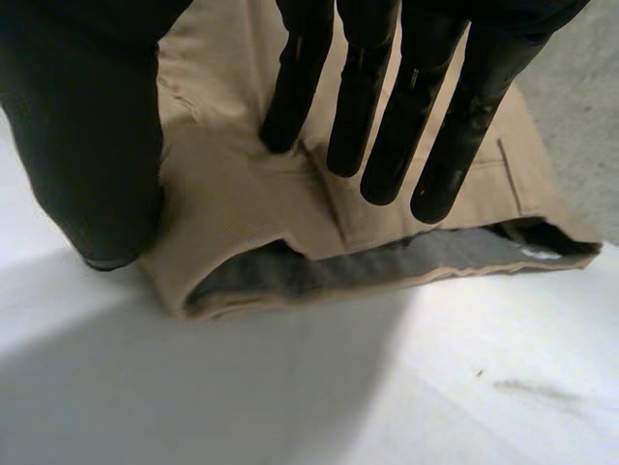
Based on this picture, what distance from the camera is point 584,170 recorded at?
0.53 meters

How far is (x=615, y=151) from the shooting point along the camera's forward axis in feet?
1.67

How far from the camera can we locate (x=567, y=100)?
520 mm

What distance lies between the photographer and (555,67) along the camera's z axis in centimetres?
51.8

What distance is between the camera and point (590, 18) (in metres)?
0.49

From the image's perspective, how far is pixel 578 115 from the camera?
0.52m

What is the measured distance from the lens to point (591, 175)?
527 millimetres

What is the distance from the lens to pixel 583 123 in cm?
51.8

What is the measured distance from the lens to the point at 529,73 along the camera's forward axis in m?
0.53

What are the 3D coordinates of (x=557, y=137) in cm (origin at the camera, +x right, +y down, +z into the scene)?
(35.6, -13.1, 53.5)

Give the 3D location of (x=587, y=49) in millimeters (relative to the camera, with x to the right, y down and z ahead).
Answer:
(371, -237, 498)
